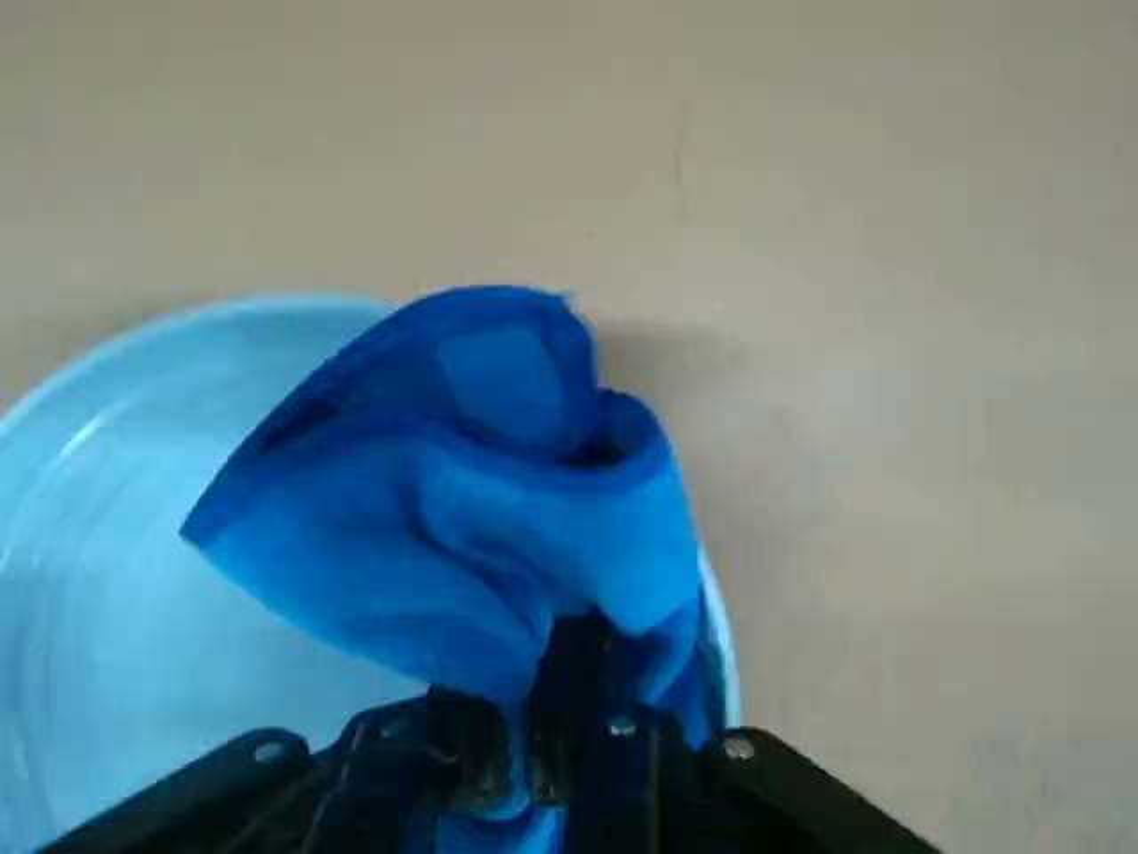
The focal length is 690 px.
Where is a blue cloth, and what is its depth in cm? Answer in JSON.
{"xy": [448, 493], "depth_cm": 13.6}
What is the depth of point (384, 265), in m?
0.175
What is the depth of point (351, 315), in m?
0.156
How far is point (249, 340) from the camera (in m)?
0.161
